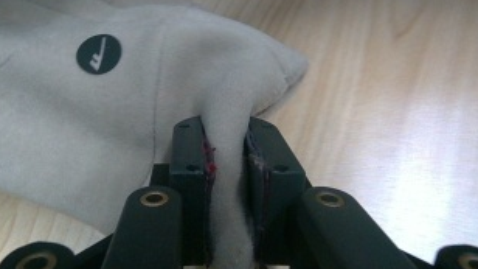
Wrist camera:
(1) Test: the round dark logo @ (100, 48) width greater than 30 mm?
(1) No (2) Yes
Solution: (1) No
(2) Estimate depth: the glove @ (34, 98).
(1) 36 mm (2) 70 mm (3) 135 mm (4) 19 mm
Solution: (3) 135 mm
